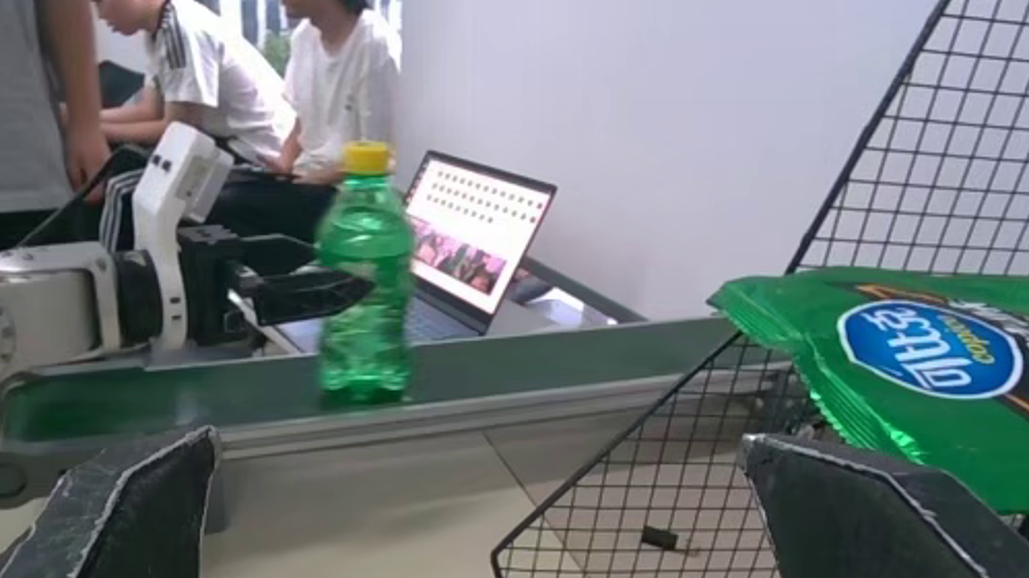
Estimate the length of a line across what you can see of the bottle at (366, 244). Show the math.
Physical size ≈ 15.7 cm
Edge pixels: (366, 143), (366, 401)
Size in the image = 401 - 143 = 258 px
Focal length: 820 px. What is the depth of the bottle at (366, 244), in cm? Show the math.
Distance = focal length · physical size / size in the image = 820 · 15.7 / 258 = 49.9 cm
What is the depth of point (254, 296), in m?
0.42
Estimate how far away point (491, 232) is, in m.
1.12
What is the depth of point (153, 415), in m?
0.48
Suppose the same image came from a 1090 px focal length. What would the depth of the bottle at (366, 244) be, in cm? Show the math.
Distance = focal length · physical size / size in the image = 1090 · 15.7 / 258 = 66.3 cm
